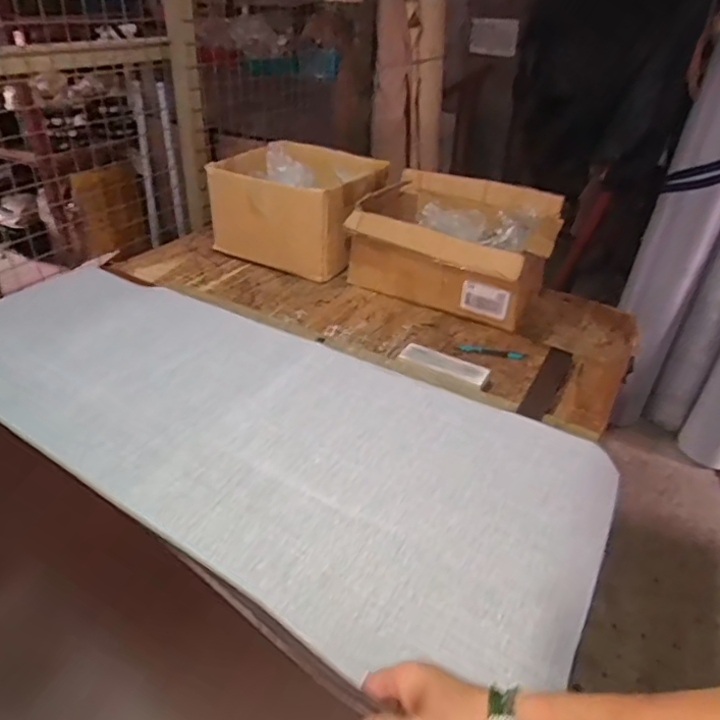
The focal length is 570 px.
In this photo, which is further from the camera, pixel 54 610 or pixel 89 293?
pixel 89 293

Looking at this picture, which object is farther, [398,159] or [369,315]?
[398,159]

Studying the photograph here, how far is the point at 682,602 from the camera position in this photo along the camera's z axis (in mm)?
1607

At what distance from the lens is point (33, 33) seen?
132.2 cm

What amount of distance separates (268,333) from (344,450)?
0.396 m

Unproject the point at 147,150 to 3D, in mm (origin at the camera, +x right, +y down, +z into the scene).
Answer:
(-631, -628, 1705)

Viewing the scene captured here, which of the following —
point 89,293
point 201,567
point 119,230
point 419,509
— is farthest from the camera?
point 119,230

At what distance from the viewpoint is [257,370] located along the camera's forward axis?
3.565 feet

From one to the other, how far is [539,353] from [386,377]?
14.64 inches

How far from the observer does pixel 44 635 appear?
600 millimetres

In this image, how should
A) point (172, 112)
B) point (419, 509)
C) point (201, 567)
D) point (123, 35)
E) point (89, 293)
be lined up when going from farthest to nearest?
point (172, 112) > point (123, 35) > point (89, 293) > point (419, 509) > point (201, 567)

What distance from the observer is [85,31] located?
4.477 feet

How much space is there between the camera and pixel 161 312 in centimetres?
125.6

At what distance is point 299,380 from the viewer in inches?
41.60

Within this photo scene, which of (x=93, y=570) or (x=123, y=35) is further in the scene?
(x=123, y=35)

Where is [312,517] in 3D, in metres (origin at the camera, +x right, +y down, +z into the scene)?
(-0.065, 0.218, 0.802)

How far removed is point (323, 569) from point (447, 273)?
0.741 metres

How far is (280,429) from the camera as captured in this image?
94.4 centimetres

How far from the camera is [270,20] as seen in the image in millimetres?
2495

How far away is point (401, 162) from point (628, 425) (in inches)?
61.76

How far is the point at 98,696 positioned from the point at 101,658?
3.3cm

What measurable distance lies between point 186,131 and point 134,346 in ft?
2.682

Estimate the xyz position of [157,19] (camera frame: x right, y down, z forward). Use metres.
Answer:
(-0.520, -0.878, 1.459)
